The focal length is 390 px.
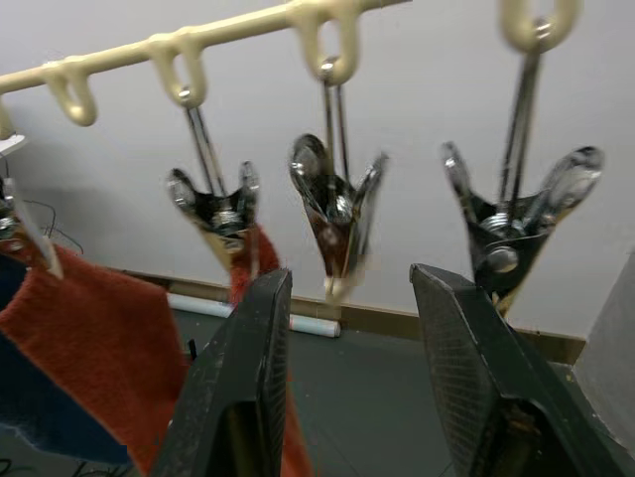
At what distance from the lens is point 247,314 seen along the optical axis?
77 mm

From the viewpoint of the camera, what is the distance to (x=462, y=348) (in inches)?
2.85

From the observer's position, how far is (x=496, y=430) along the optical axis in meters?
0.062

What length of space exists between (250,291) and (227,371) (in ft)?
0.075

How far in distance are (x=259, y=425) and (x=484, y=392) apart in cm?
3.7

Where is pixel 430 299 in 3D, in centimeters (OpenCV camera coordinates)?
(2.7, 1.5, 9.3)

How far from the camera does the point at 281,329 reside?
81mm

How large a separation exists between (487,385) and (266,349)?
3.8 centimetres

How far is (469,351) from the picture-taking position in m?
0.069

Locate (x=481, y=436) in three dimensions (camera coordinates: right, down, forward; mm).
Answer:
(28, 34, 65)

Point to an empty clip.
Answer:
(332,214)

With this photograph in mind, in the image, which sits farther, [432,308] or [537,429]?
[432,308]

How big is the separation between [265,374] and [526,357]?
4.5 cm

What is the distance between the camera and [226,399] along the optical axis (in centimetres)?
6.0

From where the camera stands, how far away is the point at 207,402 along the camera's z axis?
2.39 inches

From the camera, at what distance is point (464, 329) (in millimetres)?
72
